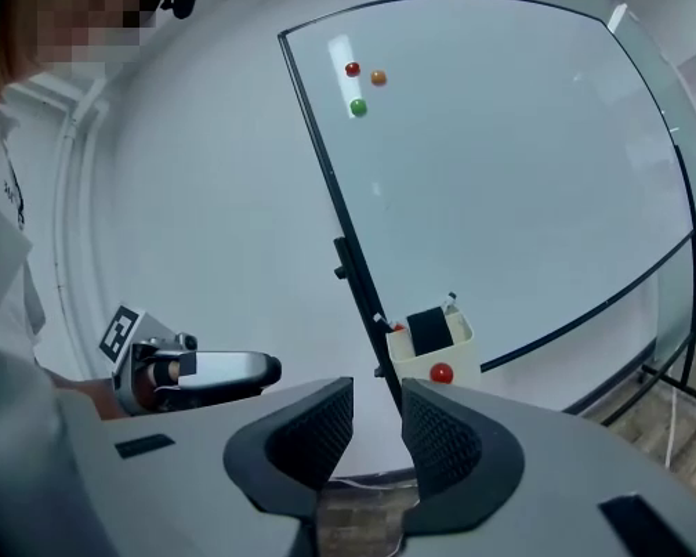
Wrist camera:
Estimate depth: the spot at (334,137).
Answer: 13.4 inches.
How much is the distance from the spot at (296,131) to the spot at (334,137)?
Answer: 3.4 inches.
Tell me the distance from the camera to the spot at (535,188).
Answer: 10.7 inches.
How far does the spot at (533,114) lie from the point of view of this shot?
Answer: 9.8 inches.
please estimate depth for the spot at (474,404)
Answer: 2.4 inches.
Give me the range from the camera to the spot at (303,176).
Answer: 14.5 inches.
